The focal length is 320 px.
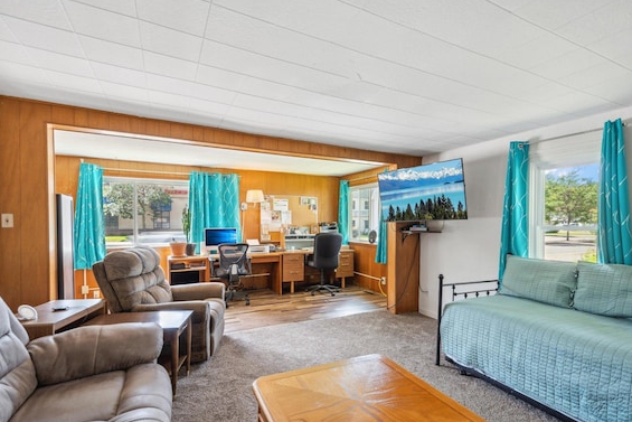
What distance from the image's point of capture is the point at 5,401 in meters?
1.31

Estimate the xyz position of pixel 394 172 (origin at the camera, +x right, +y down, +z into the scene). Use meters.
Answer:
(0.99, -0.48, 4.00)

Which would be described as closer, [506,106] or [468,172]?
[506,106]

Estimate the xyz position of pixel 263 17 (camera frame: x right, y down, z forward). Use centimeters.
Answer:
(-24, -89, 148)

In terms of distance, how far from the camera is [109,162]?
16.9ft

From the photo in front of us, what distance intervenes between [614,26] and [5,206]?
13.1 ft

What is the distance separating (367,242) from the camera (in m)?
6.10

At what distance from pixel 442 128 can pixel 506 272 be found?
155cm

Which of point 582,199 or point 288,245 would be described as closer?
point 582,199

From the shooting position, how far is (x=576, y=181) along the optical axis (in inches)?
117

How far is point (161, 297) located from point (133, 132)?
1533mm

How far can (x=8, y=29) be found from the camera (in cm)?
161

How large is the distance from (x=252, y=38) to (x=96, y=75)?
1186 millimetres

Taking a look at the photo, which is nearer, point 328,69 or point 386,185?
point 328,69

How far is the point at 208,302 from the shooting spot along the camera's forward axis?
9.56 feet

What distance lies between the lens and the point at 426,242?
4.38 meters

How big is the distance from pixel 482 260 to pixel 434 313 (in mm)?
1032

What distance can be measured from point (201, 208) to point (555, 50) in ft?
16.8

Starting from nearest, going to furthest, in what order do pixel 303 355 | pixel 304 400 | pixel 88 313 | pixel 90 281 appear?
pixel 304 400
pixel 88 313
pixel 303 355
pixel 90 281

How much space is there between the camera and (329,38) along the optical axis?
164 centimetres

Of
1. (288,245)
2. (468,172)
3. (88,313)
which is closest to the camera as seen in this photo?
(88,313)

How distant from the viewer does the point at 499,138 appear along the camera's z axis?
3.50 m

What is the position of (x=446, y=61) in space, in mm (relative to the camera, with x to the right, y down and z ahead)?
(761, -867, 1838)
